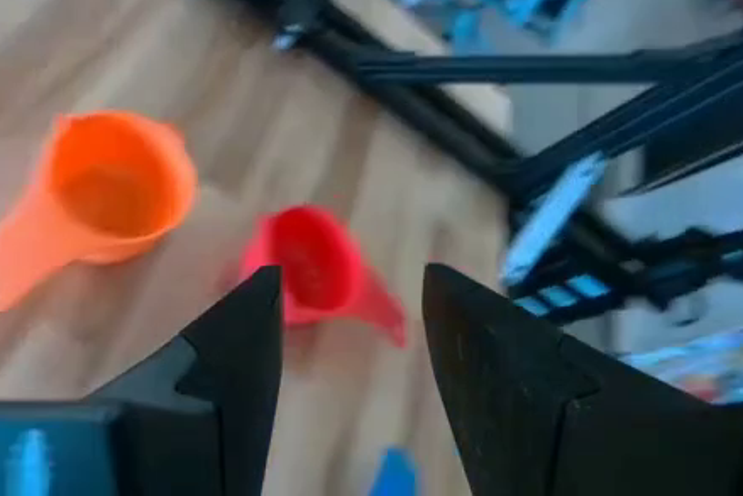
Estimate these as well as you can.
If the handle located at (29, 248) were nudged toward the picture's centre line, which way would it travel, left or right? right
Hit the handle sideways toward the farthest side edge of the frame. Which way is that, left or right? right
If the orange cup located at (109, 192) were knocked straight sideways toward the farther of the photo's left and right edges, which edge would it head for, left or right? right
